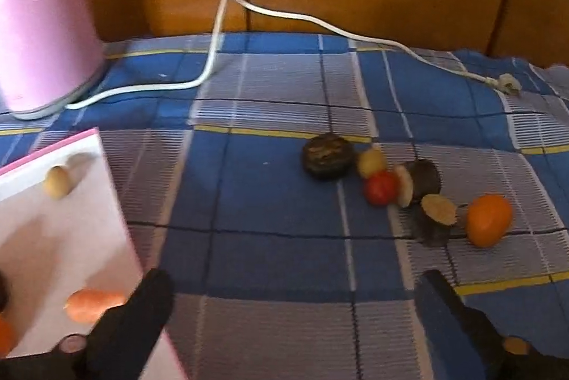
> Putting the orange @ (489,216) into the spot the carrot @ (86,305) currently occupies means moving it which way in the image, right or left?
left
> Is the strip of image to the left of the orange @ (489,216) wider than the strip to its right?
yes
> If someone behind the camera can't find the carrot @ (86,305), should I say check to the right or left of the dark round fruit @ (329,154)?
left
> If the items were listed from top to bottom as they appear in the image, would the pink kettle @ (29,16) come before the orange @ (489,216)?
yes
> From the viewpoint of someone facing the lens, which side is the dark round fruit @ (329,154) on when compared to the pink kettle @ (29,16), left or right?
left
